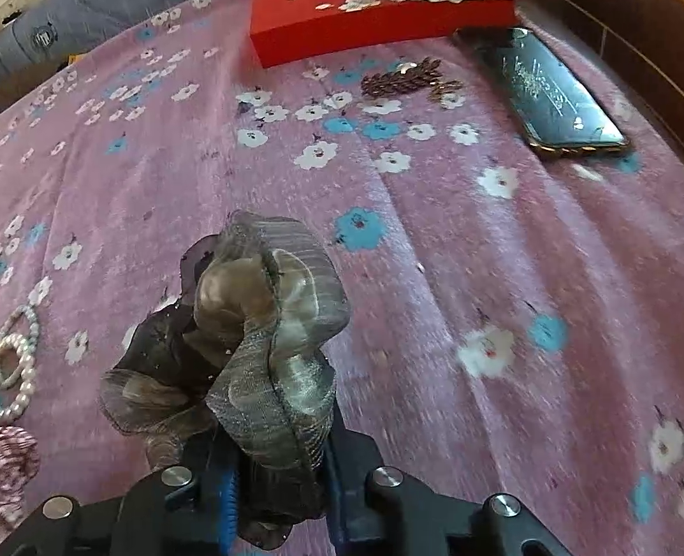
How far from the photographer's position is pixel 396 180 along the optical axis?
211mm

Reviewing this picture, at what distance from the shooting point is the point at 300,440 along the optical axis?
8.2 cm

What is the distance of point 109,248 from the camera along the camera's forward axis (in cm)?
22.7

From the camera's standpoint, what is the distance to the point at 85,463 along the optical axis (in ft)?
0.510

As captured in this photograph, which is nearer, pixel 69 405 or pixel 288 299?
pixel 288 299

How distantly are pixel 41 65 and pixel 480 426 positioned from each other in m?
1.903

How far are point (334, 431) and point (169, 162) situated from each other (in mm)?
238

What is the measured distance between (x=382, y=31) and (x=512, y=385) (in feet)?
0.915

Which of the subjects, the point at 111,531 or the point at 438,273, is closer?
the point at 111,531

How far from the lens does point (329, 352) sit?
169 mm

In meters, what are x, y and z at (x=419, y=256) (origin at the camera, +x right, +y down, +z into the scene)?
(0.037, -0.010, 0.185)

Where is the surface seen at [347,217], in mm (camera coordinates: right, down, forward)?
(3, -32, 204)

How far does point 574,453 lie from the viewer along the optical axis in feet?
0.424

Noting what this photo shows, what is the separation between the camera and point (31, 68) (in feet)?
3.669

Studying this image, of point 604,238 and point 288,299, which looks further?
point 604,238

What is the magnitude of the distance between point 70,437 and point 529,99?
0.349 m

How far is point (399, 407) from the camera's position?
15.3 centimetres

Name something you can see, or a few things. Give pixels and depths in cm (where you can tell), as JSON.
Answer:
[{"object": "sheer grey-brown scrunchie", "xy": [257, 344], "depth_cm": 8.9}, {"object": "wooden desk", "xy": [665, 19]}, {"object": "dark phone-like case", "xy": [551, 95], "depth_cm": 21.9}]
